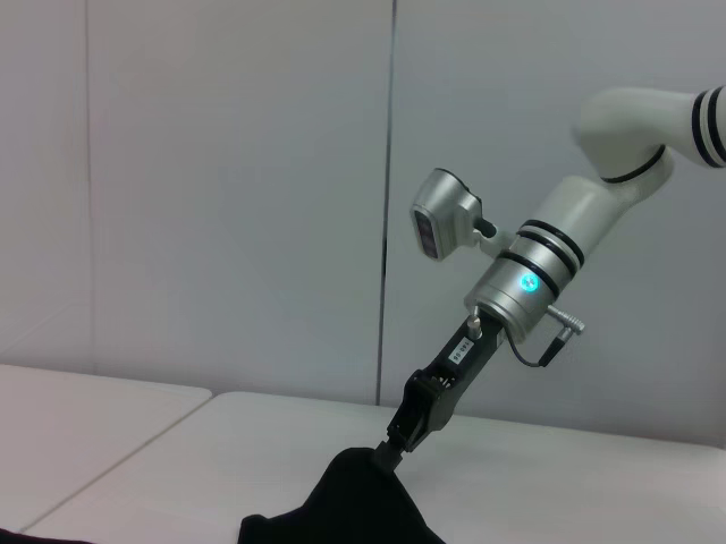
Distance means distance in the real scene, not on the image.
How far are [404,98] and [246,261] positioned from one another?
0.874ft

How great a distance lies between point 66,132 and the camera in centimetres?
85.9

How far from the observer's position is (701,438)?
731 mm

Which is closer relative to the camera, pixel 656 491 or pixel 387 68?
pixel 656 491

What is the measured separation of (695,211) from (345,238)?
0.368 meters

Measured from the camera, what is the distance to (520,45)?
0.722 m

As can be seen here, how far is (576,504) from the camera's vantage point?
1.922ft

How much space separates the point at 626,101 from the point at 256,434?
465mm

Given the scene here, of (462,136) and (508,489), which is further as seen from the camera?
(462,136)

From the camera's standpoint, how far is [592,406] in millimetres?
756

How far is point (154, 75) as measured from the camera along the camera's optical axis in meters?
0.824

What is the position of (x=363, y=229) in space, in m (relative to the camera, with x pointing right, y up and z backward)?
(0.009, 0.053, -0.792)

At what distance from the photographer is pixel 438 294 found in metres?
0.782

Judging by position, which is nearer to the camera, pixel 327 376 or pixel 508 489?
pixel 508 489

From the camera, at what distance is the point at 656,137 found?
0.490 m

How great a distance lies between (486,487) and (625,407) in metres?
0.225

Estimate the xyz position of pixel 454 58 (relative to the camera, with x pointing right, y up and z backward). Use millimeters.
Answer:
(105, 232, -739)

